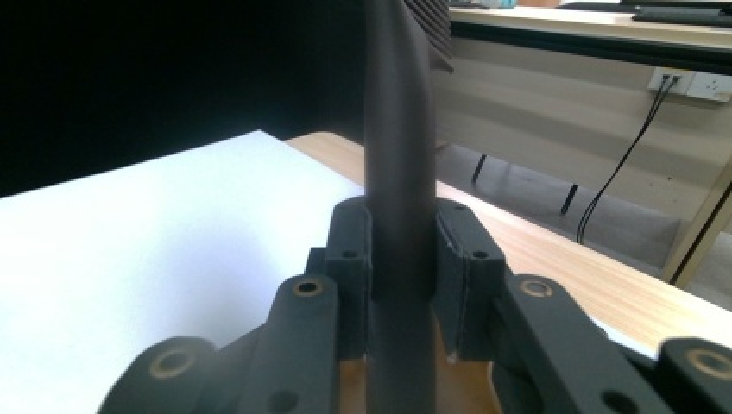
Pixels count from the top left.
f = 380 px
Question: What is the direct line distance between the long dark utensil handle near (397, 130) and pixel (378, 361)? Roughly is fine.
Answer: That's roughly 58 mm.

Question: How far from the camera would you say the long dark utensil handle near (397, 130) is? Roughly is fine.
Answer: It's about 91 mm away.

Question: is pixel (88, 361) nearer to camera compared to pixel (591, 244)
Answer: Yes.

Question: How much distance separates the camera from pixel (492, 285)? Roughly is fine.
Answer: About 76 mm from the camera.

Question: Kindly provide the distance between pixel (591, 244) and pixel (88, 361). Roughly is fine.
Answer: Roughly 1558 mm.

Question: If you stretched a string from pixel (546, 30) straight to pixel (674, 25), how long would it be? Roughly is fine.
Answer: Straight line: 457 mm.

